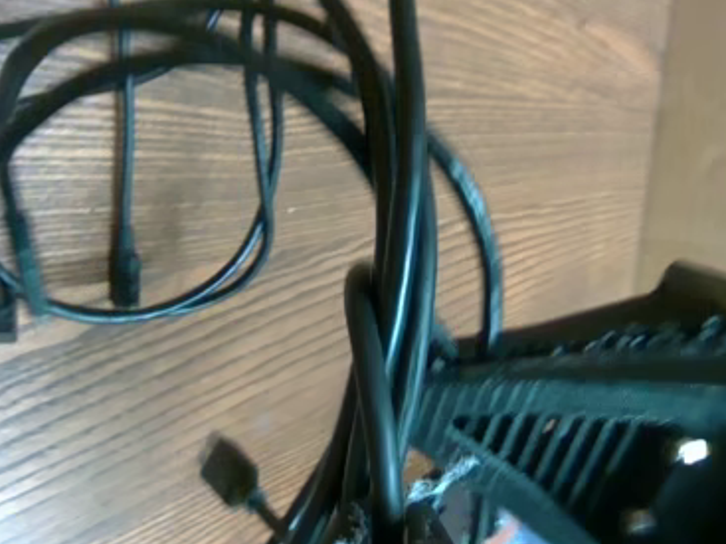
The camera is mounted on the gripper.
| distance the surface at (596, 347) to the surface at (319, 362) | 26 cm |
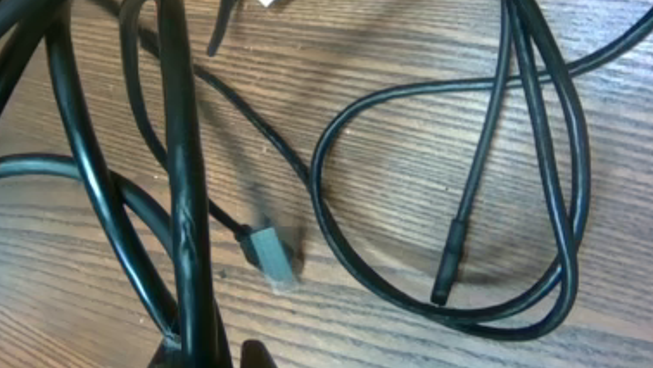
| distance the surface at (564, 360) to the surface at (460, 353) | 4 cm |
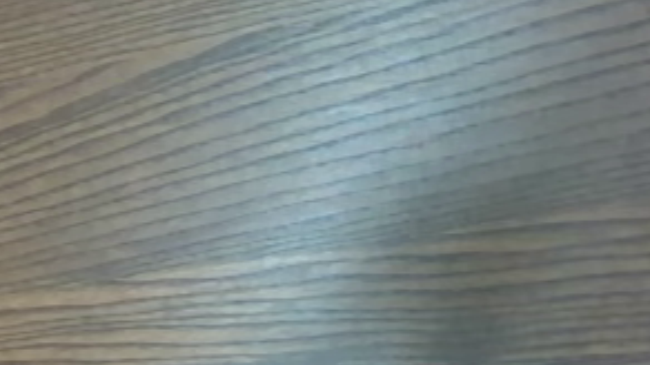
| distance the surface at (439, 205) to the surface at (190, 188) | 13 cm |
